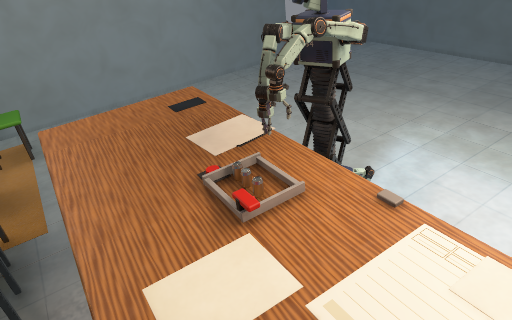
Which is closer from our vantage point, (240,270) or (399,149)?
(240,270)

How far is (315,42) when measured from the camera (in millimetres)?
2036

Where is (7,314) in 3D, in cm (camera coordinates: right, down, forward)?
(-139.0, 86.4, 202.1)

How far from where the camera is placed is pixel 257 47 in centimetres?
611.6

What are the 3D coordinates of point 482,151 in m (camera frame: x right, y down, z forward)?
(2.000, -0.075, 3.191)

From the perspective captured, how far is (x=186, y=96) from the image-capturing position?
2942 millimetres

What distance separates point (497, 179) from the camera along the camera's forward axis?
283.1cm

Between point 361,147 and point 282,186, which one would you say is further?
point 361,147

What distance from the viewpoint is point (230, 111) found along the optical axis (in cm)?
257.2

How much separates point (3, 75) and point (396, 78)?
4996 millimetres

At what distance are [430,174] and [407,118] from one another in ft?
3.579

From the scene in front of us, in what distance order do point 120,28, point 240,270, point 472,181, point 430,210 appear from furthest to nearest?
1. point 120,28
2. point 472,181
3. point 430,210
4. point 240,270

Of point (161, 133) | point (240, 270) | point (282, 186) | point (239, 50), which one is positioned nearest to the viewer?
point (240, 270)

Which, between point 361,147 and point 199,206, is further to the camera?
point 361,147

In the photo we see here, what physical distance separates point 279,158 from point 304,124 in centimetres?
217.6

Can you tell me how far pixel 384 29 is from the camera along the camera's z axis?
640.1 centimetres

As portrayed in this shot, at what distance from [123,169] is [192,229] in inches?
28.76

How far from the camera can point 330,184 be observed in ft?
5.537

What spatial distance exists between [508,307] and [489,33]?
5.156 meters

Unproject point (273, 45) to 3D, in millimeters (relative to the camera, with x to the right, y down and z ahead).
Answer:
(89, -584, 1844)

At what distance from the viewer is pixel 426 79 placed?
480.9 centimetres

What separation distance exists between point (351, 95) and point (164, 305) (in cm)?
396.0

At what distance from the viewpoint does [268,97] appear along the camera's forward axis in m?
1.760
